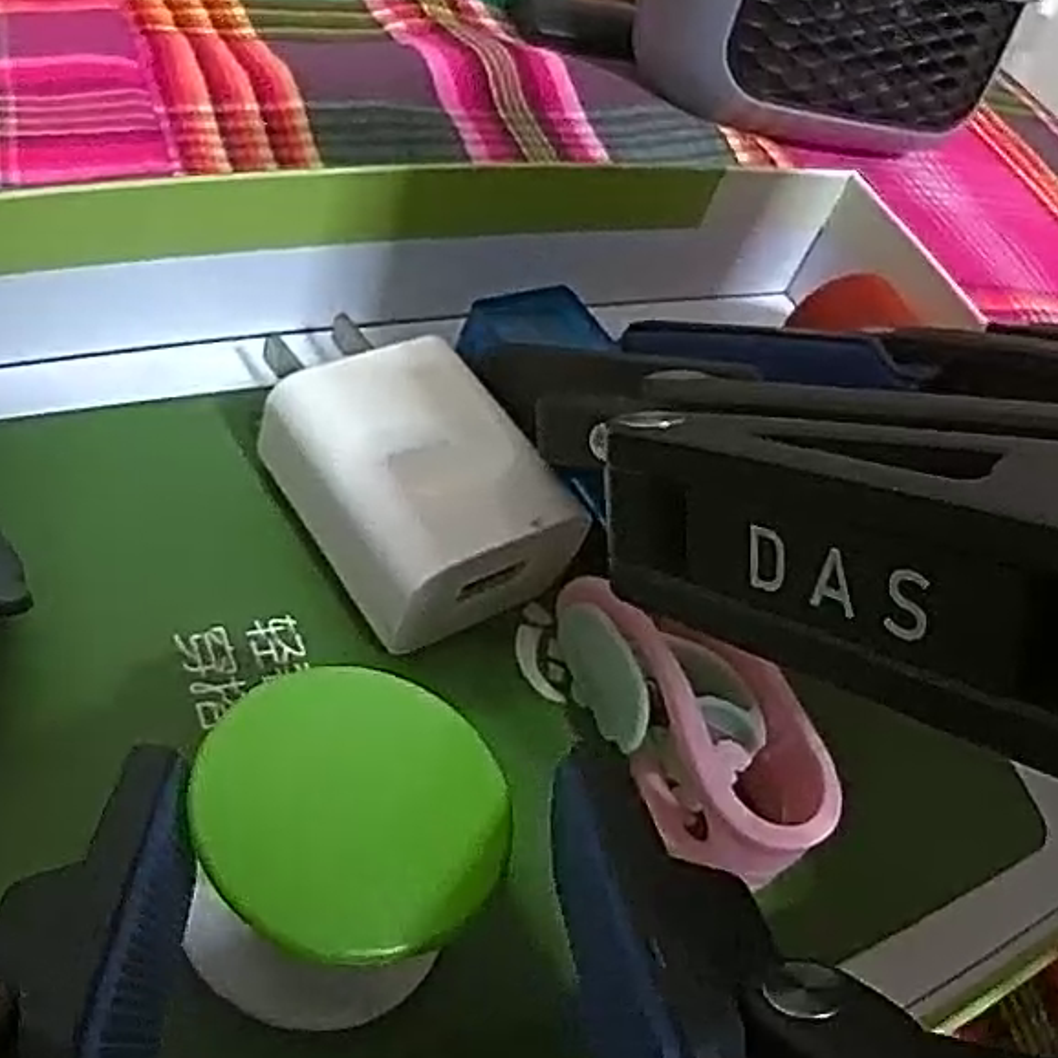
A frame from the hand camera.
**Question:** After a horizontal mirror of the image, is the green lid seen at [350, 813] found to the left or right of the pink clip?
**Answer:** Right

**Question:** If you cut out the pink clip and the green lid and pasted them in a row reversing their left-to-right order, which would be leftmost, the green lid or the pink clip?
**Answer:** The pink clip

